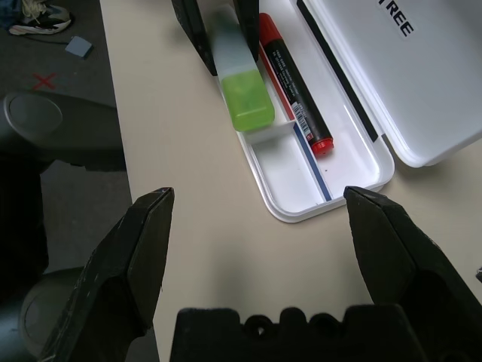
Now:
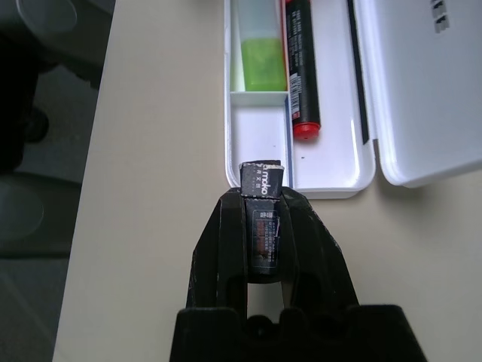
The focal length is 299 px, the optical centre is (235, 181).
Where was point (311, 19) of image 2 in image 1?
[289, 54]
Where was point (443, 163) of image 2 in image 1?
[456, 136]
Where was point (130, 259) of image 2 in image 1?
hidden
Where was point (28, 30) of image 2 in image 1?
[25, 138]
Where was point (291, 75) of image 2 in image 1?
[291, 104]
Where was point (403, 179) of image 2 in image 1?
[422, 160]
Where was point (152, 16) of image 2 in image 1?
[151, 92]
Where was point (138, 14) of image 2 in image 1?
[138, 95]
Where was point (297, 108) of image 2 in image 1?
[308, 131]
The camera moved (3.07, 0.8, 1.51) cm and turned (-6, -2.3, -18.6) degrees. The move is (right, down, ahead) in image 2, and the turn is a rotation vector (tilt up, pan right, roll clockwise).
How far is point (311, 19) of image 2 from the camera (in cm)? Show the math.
In image 1: (289, 54)
Lens distortion: small
Without the rotation = (289, 54) rotated by (6, 2.3, 18.6) degrees = (350, 42)
Disparity in x = 350 - 311 = 39 px
Pixels from centre = 350 - 235 = 115 px
Depth = (focal length · move right - pixels from centre · move ahead) / disparity = (299 · 3.07 - 115 · 1.51) / 39 = (917.93 - 173.65) / 39 = 744.28 / 39 = 19.1 cm
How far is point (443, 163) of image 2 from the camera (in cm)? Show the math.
In image 1: (456, 136)
Lens distortion: small
Without the rotation = (456, 136) rotated by (6, 2.3, 18.6) degrees = (485, 181)
Disparity in x = 485 - 443 = 42 px
Pixels from centre = 485 - 235 = 250 px
Depth = (focal length · move right - pixels from centre · move ahead) / disparity = (299 · 3.07 - 250 · 1.51) / 42 = (917.93 - 377.5) / 42 = 540.43 / 42 = 12.9 cm
